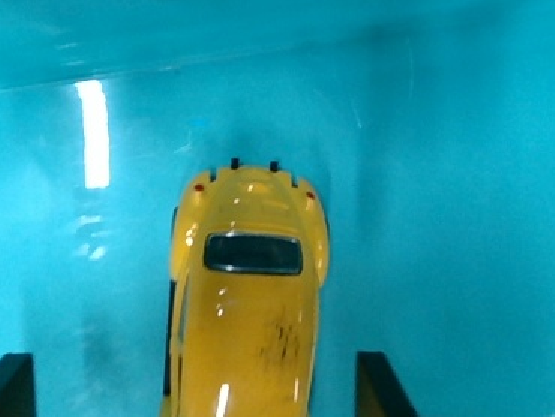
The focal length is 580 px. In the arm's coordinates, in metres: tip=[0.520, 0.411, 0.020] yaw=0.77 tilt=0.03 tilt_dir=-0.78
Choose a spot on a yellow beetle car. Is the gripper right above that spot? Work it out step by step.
Yellow beetle car: at (243, 329)
Spot straight below the gripper: (196, 367)
Error right in the image ≈ 0.014 m
Error up in the image ≈ 0.024 m
Image right, in the arm's axes = (cos(yaw), sin(yaw)) = (cos(0.77), sin(0.77)) = (0.718, 0.696)
Image up, in the arm's axes = (-sin(yaw), cos(yaw)) = (-0.696, 0.718)
Move = error right * image right + error up * image up = 0.014 * (0.718, 0.696) + 0.024 * (-0.696, 0.718) = (-0.007, 0.027) m
Goal = tip + move = (0.520, 0.411) + (-0.007, 0.027) = (0.513, 0.438) m
Length of the move = sqrt((-0.007)^2 + 0.027^2) = 0.028 m
Lined up (within 0.02 m)? 0.028 >= 0.02, so no
